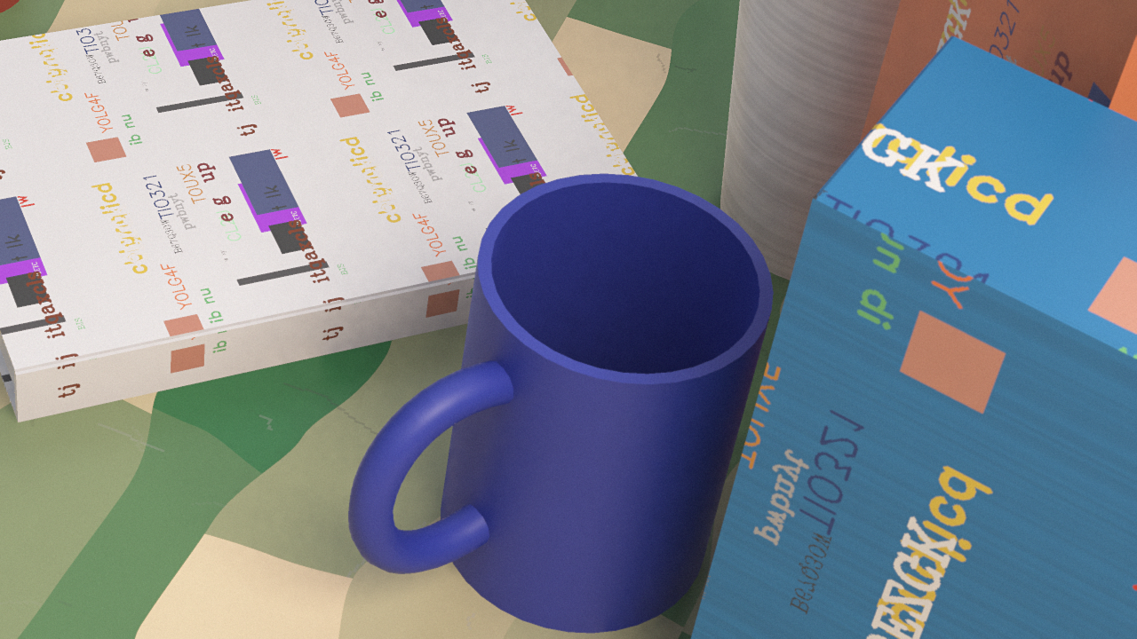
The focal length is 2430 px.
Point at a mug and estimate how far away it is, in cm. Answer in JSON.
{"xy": [566, 438], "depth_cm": 52.8}
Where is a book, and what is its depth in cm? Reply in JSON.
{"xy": [263, 184], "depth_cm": 64.1}
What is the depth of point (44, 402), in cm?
59.6
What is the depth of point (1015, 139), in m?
0.458
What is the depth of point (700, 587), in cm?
58.9
